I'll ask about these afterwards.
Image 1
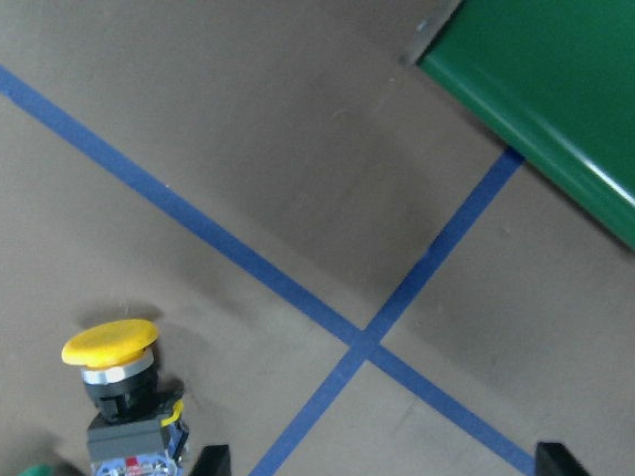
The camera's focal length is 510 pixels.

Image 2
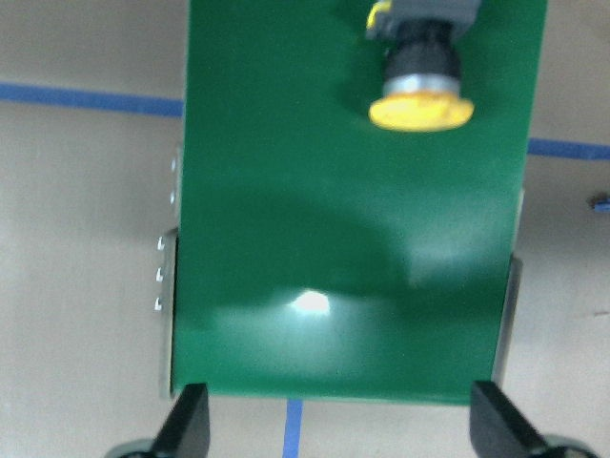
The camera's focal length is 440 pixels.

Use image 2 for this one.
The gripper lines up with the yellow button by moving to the right.
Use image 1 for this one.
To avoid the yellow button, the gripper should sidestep right.
